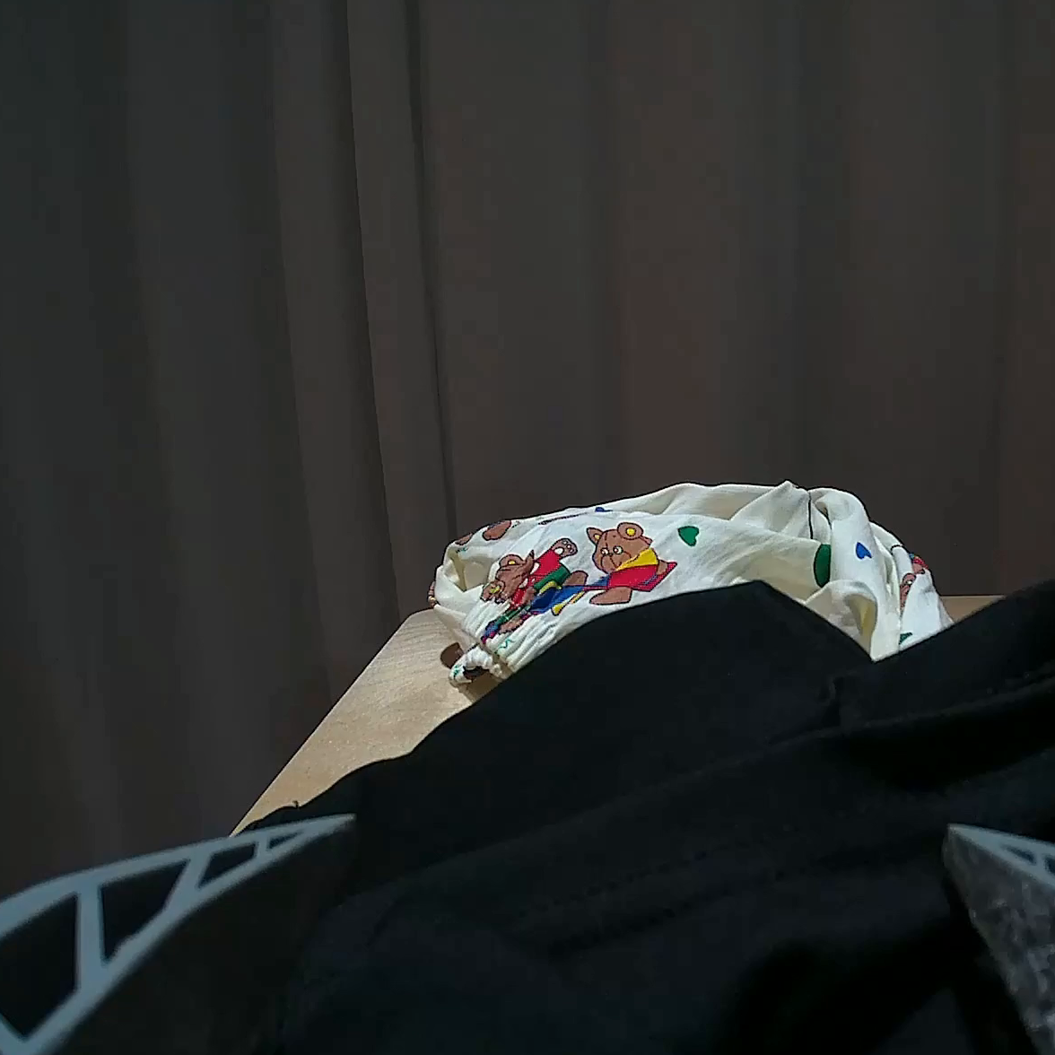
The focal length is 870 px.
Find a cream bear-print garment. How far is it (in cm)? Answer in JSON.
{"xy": [515, 583], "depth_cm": 31.3}
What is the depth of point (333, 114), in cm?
91.5
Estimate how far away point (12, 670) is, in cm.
111.1
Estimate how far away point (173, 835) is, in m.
1.191
